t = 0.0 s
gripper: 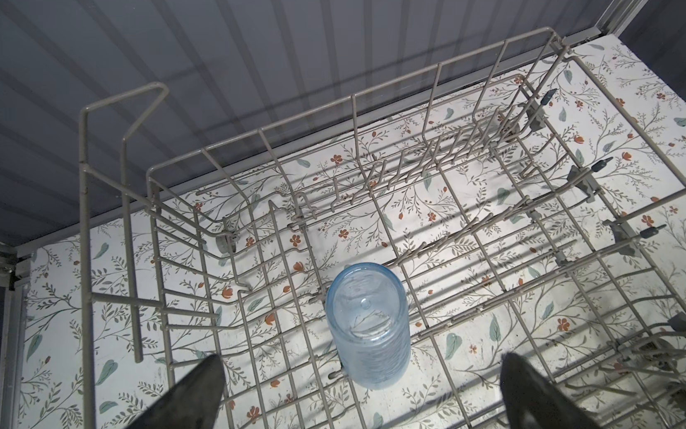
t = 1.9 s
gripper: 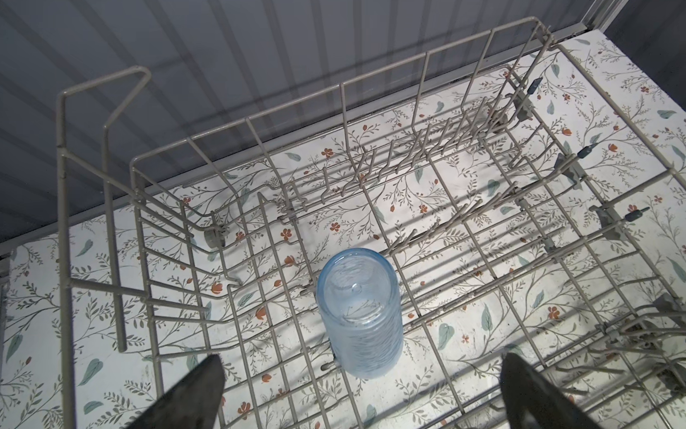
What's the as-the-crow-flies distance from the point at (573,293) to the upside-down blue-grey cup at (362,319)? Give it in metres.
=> 0.342m
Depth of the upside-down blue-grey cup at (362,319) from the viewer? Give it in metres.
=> 0.205m
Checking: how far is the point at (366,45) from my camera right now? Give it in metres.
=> 0.429m
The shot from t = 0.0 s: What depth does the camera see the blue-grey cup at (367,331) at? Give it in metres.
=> 0.209m
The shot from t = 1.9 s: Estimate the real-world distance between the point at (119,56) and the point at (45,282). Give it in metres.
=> 0.332m
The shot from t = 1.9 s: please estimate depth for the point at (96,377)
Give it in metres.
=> 0.383m
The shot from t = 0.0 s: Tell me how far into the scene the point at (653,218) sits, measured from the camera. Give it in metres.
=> 0.387m
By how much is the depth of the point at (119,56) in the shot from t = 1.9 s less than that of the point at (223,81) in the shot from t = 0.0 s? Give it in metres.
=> 0.055m
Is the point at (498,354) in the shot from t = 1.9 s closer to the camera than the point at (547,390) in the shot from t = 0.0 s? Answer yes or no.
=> no
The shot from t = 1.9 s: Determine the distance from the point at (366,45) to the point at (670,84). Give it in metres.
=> 0.588m
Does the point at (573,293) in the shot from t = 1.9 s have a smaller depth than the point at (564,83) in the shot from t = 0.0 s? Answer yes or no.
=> yes
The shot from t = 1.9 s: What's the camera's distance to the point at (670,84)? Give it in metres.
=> 0.484m
